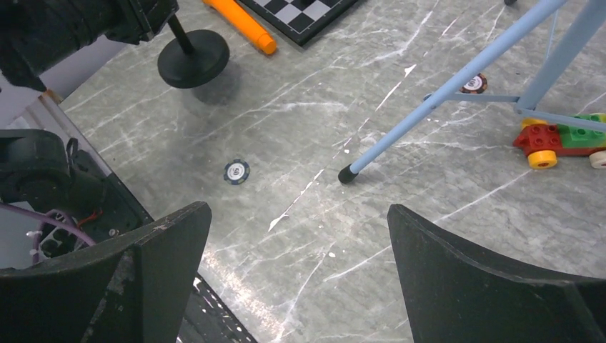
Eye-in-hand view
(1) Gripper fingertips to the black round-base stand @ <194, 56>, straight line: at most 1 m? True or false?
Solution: true
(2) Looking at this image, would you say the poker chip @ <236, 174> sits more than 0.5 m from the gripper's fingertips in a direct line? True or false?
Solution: false
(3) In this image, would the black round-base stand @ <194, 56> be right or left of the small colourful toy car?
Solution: left
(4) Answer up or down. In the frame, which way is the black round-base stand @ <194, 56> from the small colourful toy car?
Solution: up
